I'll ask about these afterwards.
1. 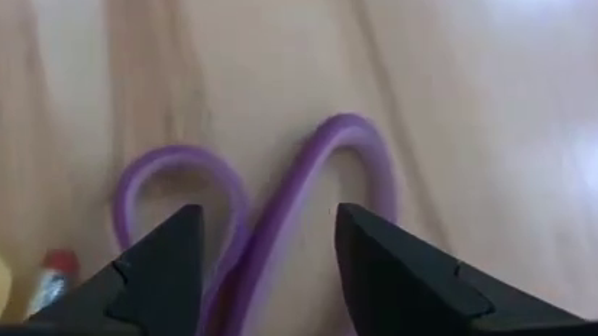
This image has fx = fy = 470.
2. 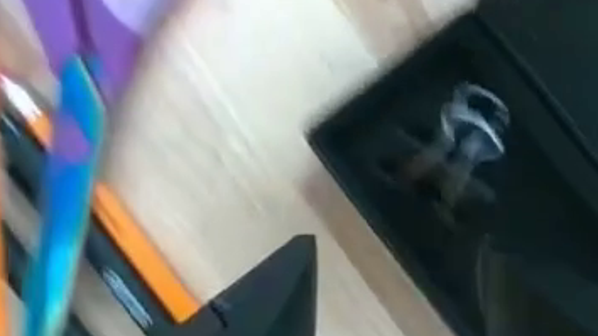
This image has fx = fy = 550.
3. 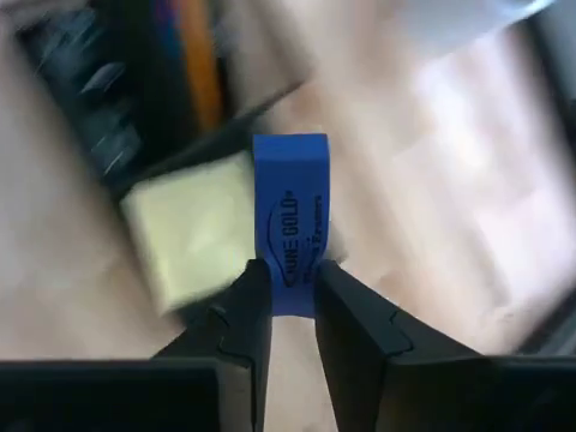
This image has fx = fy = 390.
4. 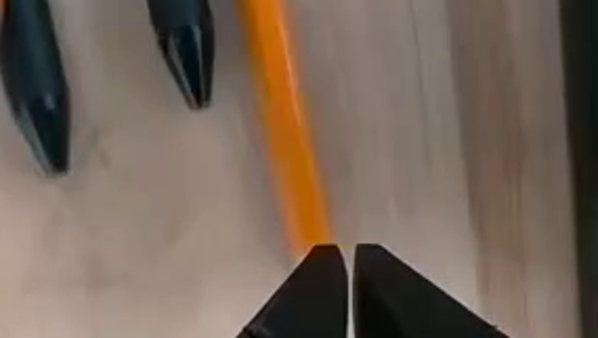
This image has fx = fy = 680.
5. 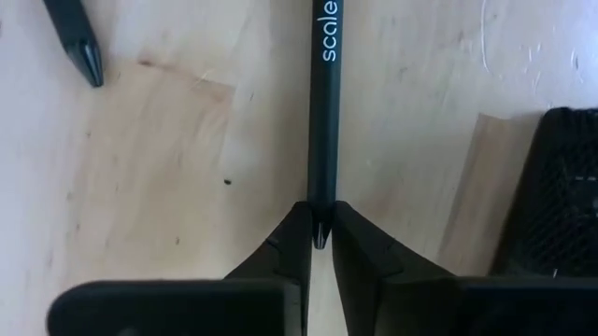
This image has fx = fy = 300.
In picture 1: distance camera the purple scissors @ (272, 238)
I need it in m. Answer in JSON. {"result_m": 0.124}
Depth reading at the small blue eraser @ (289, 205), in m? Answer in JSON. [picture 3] {"result_m": 0.100}
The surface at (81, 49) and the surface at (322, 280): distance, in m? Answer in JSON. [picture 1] {"result_m": 0.094}
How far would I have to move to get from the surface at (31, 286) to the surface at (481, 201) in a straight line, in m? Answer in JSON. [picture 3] {"result_m": 0.370}
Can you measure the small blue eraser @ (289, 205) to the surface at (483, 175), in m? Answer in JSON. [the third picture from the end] {"result_m": 0.332}
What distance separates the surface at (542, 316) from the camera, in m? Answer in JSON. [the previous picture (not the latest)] {"result_m": 0.135}
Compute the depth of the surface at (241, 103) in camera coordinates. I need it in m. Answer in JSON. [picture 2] {"result_m": 0.179}
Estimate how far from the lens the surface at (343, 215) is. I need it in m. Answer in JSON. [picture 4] {"result_m": 0.126}
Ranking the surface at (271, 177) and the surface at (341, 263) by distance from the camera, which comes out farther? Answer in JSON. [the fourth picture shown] {"result": "surface at (271, 177)"}
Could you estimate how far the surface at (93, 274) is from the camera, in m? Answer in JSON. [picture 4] {"result_m": 0.122}
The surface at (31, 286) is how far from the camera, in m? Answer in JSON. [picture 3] {"result_m": 0.218}
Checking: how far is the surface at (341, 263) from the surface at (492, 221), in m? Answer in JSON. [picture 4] {"result_m": 0.045}
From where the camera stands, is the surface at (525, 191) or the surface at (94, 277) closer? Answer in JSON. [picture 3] {"result": "surface at (94, 277)"}
